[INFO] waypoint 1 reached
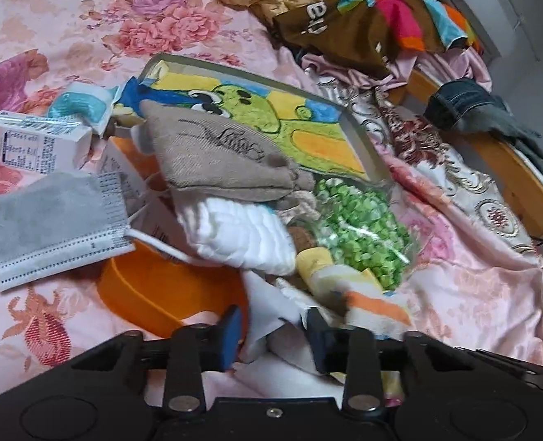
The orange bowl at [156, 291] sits 16 centimeters from the camera.
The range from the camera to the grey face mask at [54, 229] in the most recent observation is 13 centimeters.
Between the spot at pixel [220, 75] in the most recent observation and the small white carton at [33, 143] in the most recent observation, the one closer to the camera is the small white carton at [33, 143] in the most recent observation.
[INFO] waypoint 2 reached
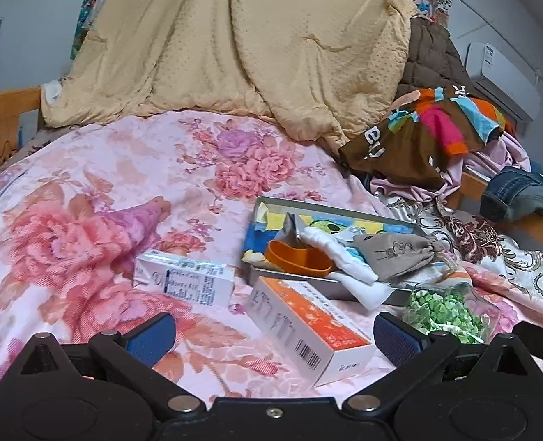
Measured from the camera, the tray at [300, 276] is 39 centimeters away.
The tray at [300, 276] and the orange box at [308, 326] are 12 centimeters apart.
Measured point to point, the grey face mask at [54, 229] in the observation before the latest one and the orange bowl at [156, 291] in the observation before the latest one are 7 centimeters apart.
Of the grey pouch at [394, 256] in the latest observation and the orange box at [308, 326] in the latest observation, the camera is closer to the orange box.
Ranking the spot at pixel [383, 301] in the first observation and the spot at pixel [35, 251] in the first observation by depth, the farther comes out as the spot at pixel [383, 301] in the first observation.
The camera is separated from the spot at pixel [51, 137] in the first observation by 20 centimeters.
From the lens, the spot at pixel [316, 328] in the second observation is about 27 centimeters away.
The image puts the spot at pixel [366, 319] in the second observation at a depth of 38 centimeters.
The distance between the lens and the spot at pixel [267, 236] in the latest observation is 53 centimeters.
